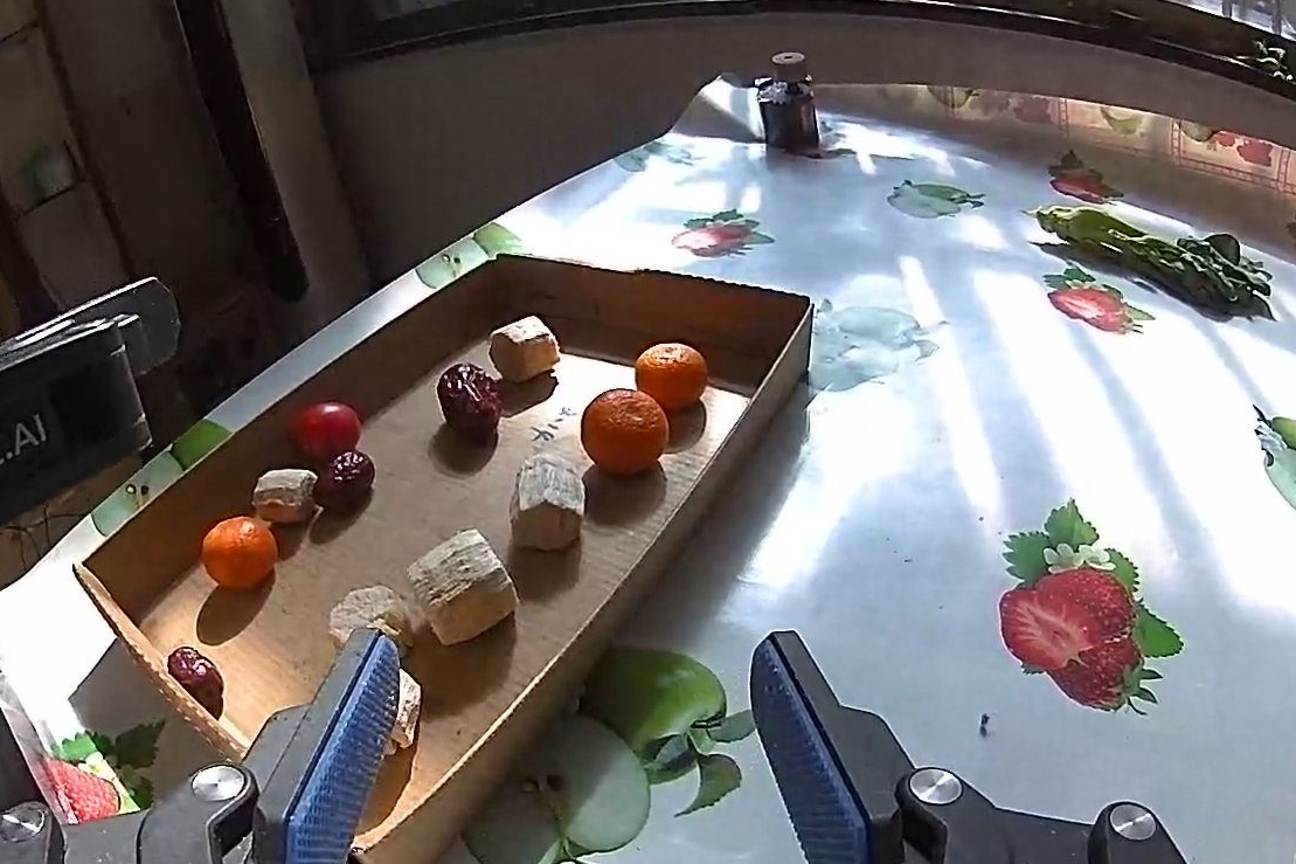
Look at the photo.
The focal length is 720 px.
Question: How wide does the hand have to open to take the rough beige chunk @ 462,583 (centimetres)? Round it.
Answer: Maybe 3 centimetres.

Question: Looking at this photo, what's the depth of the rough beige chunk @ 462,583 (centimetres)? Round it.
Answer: About 23 centimetres.

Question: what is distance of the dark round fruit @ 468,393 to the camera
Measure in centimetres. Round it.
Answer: It's 32 centimetres away.

